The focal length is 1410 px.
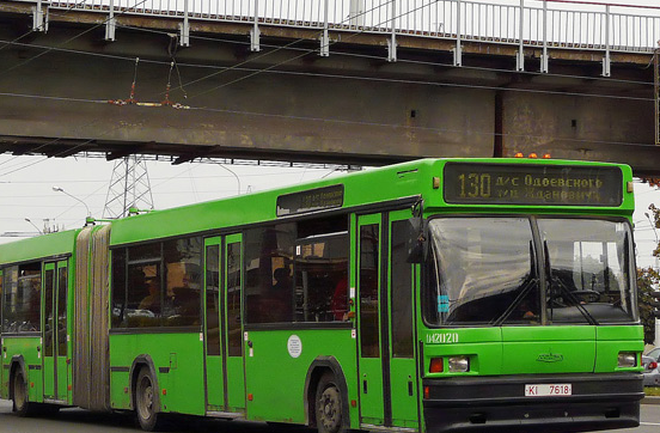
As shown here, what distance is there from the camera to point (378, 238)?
1458 cm

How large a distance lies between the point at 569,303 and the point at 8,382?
48.0 ft

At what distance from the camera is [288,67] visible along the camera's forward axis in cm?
2779

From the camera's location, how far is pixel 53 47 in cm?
2580

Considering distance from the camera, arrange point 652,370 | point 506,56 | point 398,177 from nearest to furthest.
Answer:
point 398,177
point 506,56
point 652,370

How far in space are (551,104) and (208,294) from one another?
536 inches

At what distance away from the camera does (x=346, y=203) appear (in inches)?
600

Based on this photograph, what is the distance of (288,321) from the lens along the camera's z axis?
53.4ft

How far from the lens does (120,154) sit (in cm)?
2916

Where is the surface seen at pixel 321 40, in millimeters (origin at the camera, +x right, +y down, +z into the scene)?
(-171, -3358, 26773)

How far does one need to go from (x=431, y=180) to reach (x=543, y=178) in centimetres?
128

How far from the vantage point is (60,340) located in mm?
23299

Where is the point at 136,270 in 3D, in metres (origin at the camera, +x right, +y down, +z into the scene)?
(-2.82, 0.79, 20.76)

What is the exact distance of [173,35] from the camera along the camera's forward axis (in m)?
26.1

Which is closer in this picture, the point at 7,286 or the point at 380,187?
the point at 380,187

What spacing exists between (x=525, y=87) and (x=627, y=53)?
2.25 m

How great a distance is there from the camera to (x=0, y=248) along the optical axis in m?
26.5

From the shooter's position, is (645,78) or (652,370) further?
(652,370)

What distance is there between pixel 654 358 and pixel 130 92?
63.2ft

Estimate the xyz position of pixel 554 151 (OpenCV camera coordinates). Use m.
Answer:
(4.80, -1.39, 29.99)

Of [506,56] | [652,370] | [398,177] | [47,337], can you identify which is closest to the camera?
[398,177]

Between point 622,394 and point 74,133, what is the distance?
15104 mm
